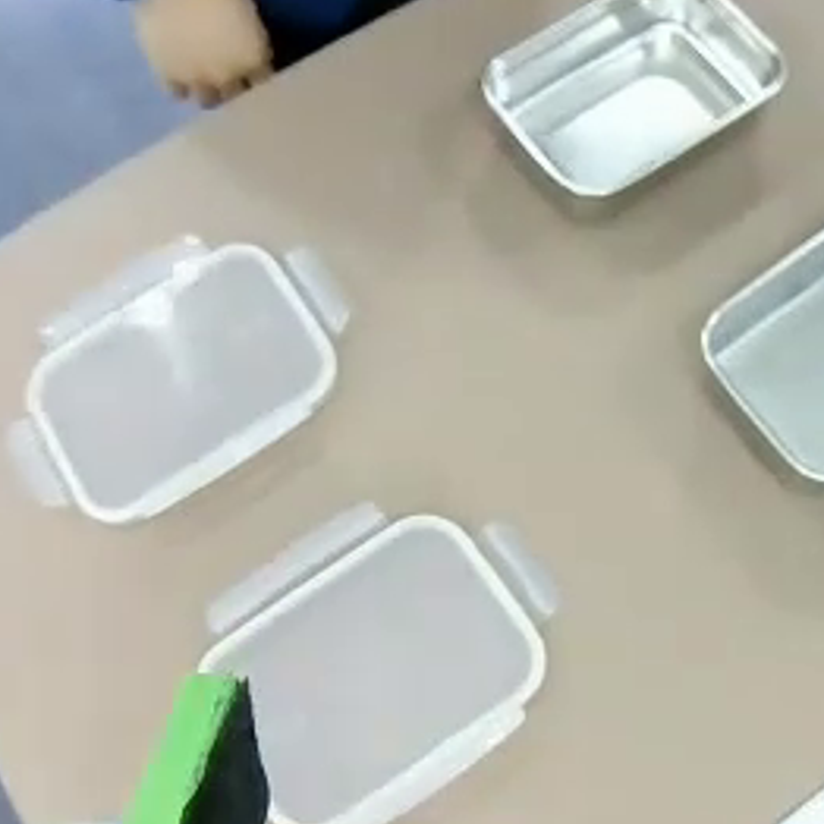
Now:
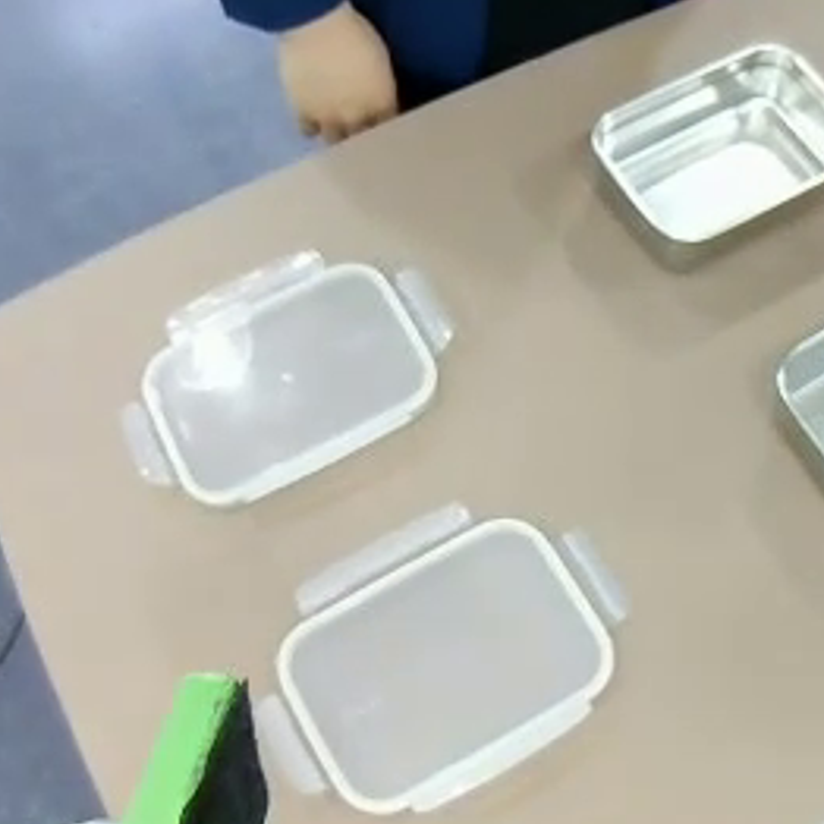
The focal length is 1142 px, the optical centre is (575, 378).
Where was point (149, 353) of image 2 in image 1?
[32, 363]
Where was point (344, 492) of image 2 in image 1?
[247, 498]
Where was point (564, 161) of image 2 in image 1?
[458, 110]
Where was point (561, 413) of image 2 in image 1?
[471, 393]
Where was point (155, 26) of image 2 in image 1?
out of view
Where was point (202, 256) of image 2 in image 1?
[81, 251]
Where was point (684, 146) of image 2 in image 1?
[586, 83]
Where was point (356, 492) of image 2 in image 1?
[260, 497]
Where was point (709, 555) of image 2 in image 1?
[639, 536]
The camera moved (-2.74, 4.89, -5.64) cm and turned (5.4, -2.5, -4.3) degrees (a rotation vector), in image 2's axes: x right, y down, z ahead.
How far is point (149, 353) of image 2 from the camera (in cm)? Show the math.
In image 1: (32, 363)
Lens distortion: too large to triangulate
Estimated depth ≈ 76.7 cm
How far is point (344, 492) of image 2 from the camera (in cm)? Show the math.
In image 1: (247, 498)
Lens distortion: too large to triangulate
Estimated depth ≈ 72.9 cm
